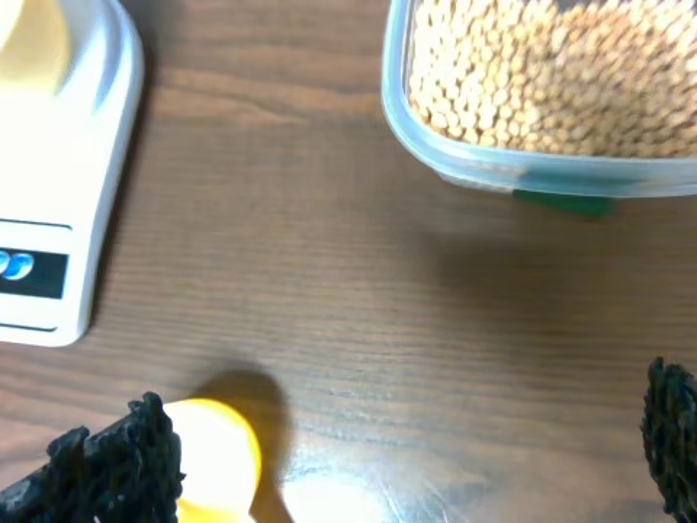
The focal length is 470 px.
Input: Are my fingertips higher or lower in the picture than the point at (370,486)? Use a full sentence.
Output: The fingertips are higher in the picture.
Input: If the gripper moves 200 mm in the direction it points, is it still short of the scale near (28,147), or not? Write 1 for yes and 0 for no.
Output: 0
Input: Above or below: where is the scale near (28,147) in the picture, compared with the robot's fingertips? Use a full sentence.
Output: In the picture, the scale near (28,147) is above the robot's fingertips.
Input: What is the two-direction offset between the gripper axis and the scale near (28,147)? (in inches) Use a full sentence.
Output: In the tool frame, pointing the fingers straight at the scale near (28,147) calls for a shift of 7.5 in left and 0.9 in up.
